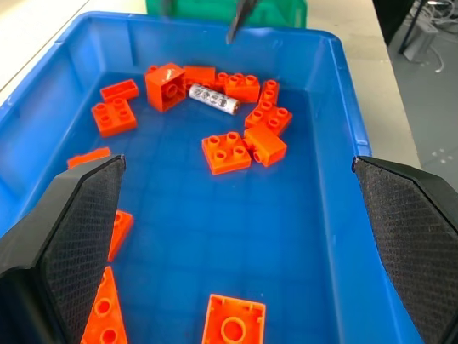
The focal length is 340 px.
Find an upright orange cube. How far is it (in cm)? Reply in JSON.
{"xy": [165, 86], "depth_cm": 28.2}
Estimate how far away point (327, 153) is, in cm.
24.0
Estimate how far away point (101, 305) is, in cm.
17.6
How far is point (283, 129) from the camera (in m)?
0.273
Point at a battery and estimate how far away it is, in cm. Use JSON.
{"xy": [213, 98], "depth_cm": 28.6}
